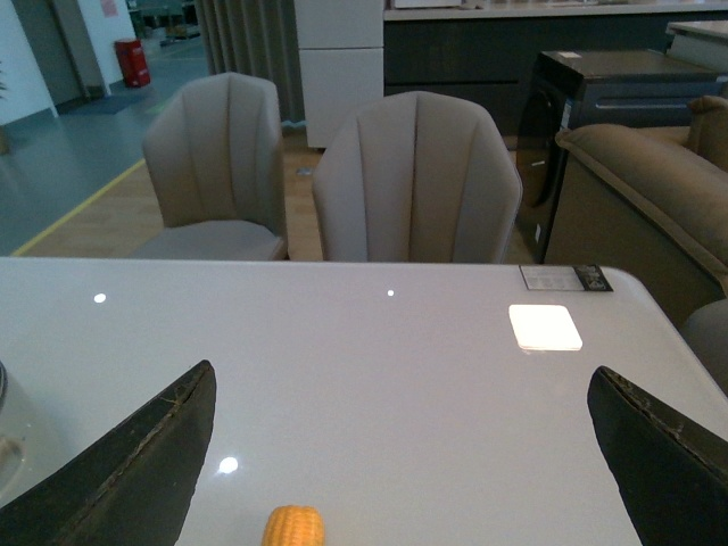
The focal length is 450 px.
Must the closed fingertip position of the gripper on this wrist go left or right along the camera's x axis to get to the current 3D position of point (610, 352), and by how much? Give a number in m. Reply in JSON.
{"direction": "right", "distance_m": 0.332}

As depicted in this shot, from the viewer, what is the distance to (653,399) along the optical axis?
0.087 meters

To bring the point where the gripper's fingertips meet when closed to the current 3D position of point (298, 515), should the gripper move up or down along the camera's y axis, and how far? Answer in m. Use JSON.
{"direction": "down", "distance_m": 0.175}

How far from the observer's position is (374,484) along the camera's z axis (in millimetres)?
456

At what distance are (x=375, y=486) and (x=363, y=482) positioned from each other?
0.043ft

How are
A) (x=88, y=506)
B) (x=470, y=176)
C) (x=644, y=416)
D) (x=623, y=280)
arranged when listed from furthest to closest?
(x=470, y=176) > (x=623, y=280) > (x=644, y=416) > (x=88, y=506)

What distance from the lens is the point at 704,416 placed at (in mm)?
527

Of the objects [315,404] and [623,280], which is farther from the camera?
[623,280]

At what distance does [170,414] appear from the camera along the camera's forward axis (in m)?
0.080

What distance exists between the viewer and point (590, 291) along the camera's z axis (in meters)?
0.743

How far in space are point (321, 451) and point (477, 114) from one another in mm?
801

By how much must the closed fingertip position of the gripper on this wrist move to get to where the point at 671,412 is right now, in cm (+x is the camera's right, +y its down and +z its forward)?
(4.9, 0.2, -1.8)

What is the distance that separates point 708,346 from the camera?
0.630 metres

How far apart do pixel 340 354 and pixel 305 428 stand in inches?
5.23

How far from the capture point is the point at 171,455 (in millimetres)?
80

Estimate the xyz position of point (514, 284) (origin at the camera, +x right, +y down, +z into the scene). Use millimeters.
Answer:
(255, 11, 768)

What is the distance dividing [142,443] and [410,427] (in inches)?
18.83

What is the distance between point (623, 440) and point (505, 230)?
37.81 inches

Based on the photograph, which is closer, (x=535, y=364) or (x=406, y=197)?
(x=535, y=364)

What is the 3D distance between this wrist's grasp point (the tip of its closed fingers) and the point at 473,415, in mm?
471

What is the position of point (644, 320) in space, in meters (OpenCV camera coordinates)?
(0.423, 0.063, 0.678)

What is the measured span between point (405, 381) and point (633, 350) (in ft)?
1.064

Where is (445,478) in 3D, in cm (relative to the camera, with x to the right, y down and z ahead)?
(8.3, 20.5, 46.3)

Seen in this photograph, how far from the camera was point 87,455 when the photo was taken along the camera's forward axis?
2.76 inches

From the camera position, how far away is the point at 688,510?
7.3 cm

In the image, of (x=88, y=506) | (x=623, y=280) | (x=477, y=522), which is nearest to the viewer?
(x=88, y=506)
